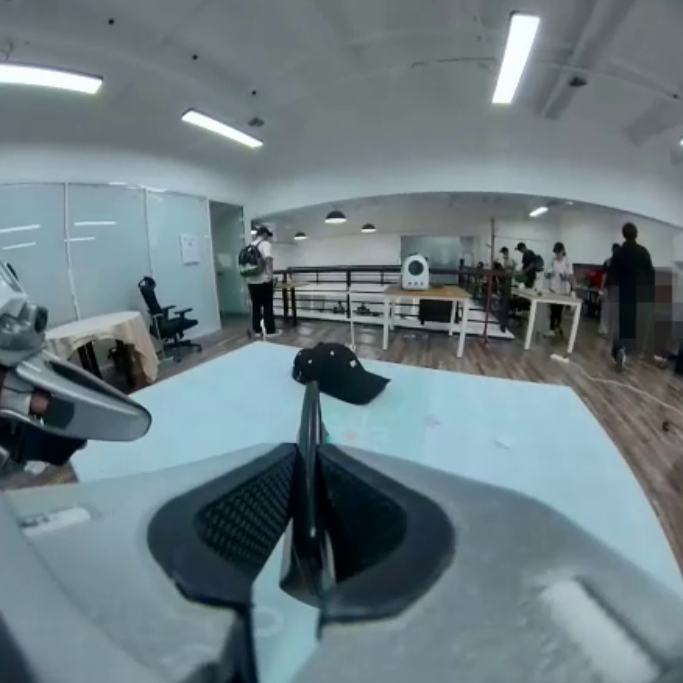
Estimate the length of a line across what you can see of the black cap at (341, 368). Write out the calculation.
True span ≈ 12.6 cm
Edges: (330, 394), (350, 350)
Span in pixels = √((350 − 330)² + (394 − 350)²) = 48 px
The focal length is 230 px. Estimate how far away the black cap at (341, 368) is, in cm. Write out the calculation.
Depth = focal length × true span / span in pixels = 230 × 12.6 / 48 = 60.4 cm
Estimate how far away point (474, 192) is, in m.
2.69
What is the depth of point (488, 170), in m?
2.49
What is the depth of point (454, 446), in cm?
37.5
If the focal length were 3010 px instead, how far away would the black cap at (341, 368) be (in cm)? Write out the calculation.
Depth = focal length × true span / span in pixels = 3010 × 12.6 / 48 = 790.1 cm
